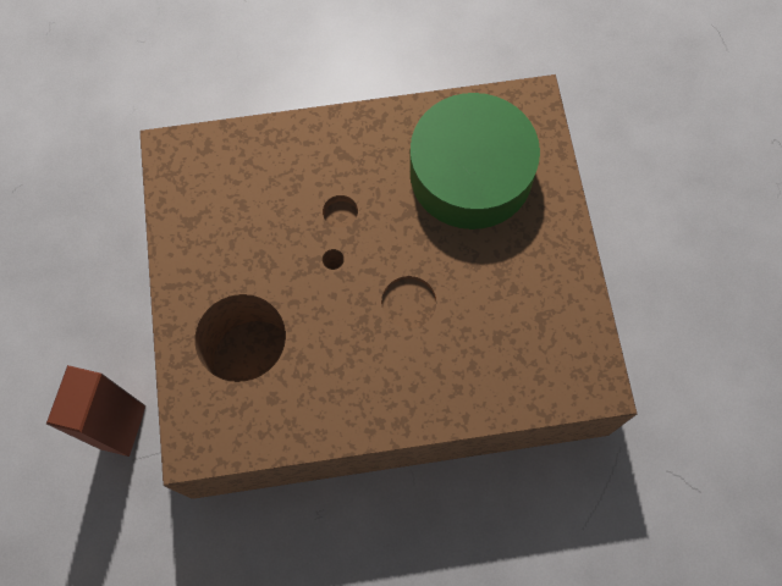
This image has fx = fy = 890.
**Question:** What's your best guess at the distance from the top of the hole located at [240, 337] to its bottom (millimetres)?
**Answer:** 38 millimeters

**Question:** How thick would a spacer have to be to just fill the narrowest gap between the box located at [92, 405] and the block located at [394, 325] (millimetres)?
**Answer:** 17 millimeters

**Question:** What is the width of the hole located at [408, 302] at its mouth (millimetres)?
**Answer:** 22 millimeters

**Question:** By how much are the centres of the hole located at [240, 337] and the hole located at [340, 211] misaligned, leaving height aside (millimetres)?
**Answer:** 68 millimeters

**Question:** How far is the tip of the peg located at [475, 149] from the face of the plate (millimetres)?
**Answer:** 21 millimeters

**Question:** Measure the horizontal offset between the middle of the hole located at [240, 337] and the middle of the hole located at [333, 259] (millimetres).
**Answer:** 50 millimeters

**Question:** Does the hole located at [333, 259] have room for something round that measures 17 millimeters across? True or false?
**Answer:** false

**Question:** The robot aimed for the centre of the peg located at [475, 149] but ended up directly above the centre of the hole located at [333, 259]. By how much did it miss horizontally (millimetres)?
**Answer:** 70 millimeters

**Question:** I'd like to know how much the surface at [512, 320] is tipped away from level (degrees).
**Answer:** 0°

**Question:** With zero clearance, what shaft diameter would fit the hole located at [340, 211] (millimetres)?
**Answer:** 15 millimeters

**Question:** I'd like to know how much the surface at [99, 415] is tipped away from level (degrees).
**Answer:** 90°

